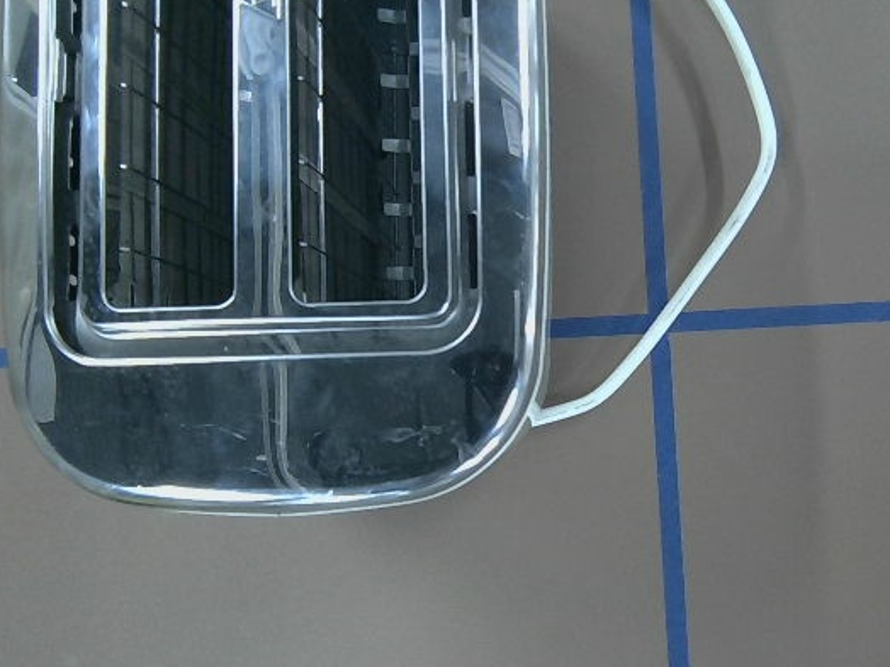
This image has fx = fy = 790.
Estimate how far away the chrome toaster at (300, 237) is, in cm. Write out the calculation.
Real size ≈ 15.2 cm
Edge pixels: (2, 237), (547, 237)
Apparent size = 547 - 2 = 545 px
Depth = focal length · real size / apparent size = 790 · 15.2 / 545 = 22.0 cm
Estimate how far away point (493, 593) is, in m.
0.39
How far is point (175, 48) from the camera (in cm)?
26.8
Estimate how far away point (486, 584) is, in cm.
38.9
